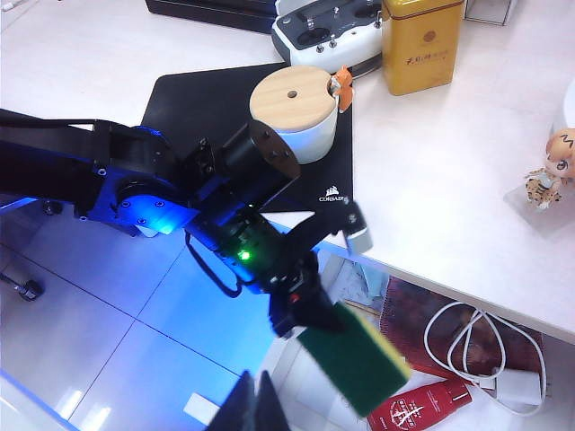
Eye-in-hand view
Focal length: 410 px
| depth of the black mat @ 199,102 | 62.4 cm |
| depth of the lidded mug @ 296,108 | 46.2 cm |
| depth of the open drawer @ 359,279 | 60.2 cm |
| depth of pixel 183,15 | 75.2 cm |
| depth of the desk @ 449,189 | 46.9 cm |
